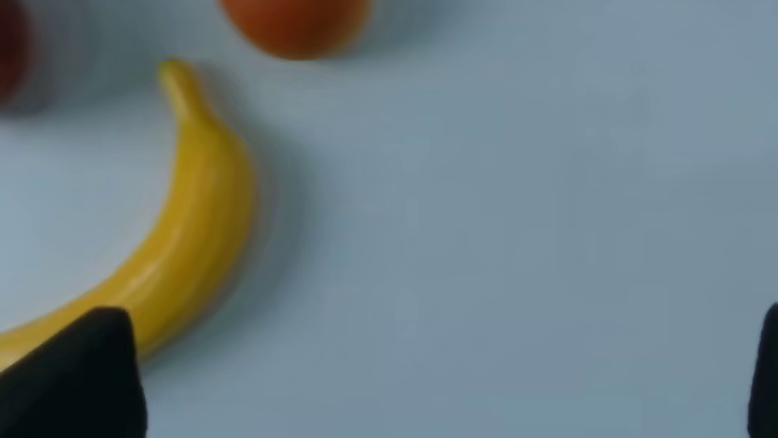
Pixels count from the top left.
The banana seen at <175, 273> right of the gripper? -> no
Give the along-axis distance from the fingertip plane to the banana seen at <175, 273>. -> 19.1 centimeters from the fingertips.
